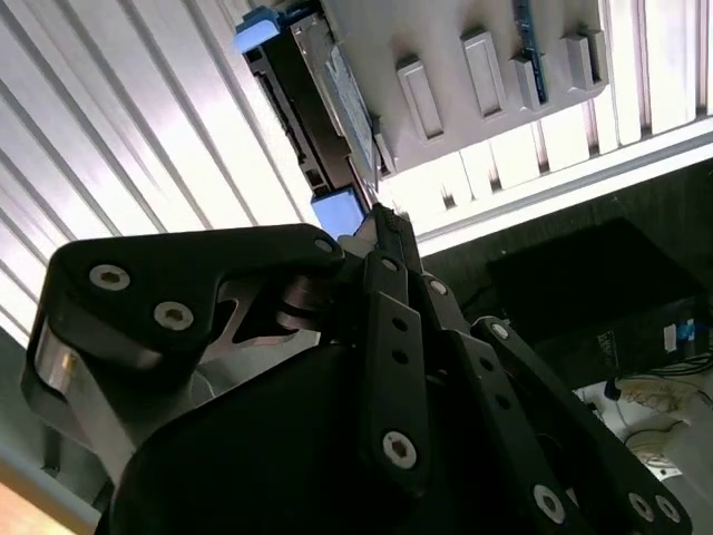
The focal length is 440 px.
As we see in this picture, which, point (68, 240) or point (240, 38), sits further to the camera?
point (68, 240)

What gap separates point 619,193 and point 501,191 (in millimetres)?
1090

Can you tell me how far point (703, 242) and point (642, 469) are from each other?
1.58 m

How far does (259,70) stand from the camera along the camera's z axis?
174 mm

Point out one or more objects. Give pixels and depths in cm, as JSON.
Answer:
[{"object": "disk", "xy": [334, 100], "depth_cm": 19.4}]

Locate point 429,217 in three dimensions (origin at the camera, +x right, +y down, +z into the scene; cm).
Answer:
(6.4, -4.0, 37.9)

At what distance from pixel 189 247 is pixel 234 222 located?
0.992 feet

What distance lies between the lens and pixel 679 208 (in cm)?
126.2

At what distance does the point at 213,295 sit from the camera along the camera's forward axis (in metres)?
0.08

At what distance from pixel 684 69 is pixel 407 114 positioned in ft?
0.66

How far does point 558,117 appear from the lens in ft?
1.09

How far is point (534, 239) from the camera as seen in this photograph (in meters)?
1.33

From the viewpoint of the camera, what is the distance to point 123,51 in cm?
30.9

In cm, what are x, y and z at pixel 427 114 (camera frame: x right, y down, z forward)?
(5.2, -10.9, 31.8)

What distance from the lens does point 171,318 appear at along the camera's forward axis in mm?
73

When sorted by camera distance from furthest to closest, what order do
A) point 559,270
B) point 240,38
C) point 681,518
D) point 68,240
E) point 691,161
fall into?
1. point 559,270
2. point 68,240
3. point 691,161
4. point 240,38
5. point 681,518

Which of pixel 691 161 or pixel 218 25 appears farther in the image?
pixel 691 161

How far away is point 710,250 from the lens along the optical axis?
1.32 meters
